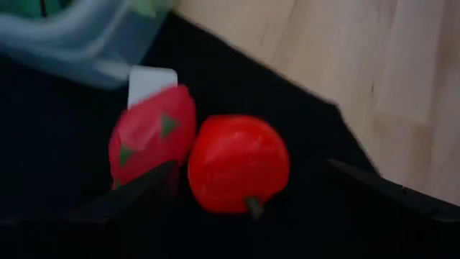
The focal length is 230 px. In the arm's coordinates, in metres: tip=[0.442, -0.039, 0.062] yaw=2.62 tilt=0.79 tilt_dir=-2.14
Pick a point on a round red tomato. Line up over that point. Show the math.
Round red tomato: pixel (238, 163)
Spot straight below the gripper: (251, 176)
Offset right in the image ≈ -0.007 m
Offset up in the image ≈ 0.005 m
Image right, in the arm's axes = (cos(yaw), sin(yaw)) = (cos(2.62), sin(2.62)) = (-0.867, 0.498)
Image up, in the arm's axes = (-sin(yaw), cos(yaw)) = (-0.498, -0.867)
Move = offset right · image right + offset up · image up = -0.007 · (-0.867, 0.498) + 0.005 · (-0.498, -0.867) = (0.004, -0.008) m
Target = tip + move = (0.442, -0.039) + (0.004, -0.008) = (0.446, -0.047) m
Length of the move = √(0.004² + (-0.008)²) = 0.009 m
Already lined up (within 0.02 m)? 0.009 < 0.02, so yes
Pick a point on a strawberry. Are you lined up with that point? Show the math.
Strawberry: pixel (151, 135)
Spot straight below the gripper: (251, 176)
Offset right in the image ≈ -0.054 m
Offset up in the image ≈ 0.022 m
Image right, in the arm's axes = (cos(yaw), sin(yaw)) = (cos(2.62), sin(2.62)) = (-0.867, 0.498)
Image up, in the arm's axes = (-sin(yaw), cos(yaw)) = (-0.498, -0.867)
Move = offset right · image right + offset up · image up = -0.054 · (-0.867, 0.498) + 0.022 · (-0.498, -0.867) = (0.036, -0.046) m
Target = tip + move = (0.442, -0.039) + (0.036, -0.046) = (0.478, -0.085) m
Length of the move = √(0.036² + (-0.046)²) = 0.058 m
Lined up (within 0.02 m)? 0.058 ≥ 0.02, so no
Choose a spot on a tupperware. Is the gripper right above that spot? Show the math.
Tupperware: pixel (79, 43)
Spot straight below the gripper: (251, 176)
Offset right in the image ≈ -0.092 m
Offset up in the image ≈ 0.065 m
Image right, in the arm's axes = (cos(yaw), sin(yaw)) = (cos(2.62), sin(2.62)) = (-0.867, 0.498)
Image up, in the arm's axes = (-sin(yaw), cos(yaw)) = (-0.498, -0.867)
Move = offset right · image right + offset up · image up = -0.092 · (-0.867, 0.498) + 0.065 · (-0.498, -0.867) = (0.047, -0.102) m
Target = tip + move = (0.442, -0.039) + (0.047, -0.102) = (0.489, -0.141) m
Length of the move = √(0.047² + (-0.102)²) = 0.112 m
Lined up (within 0.02 m)? 0.112 ≥ 0.02, so no
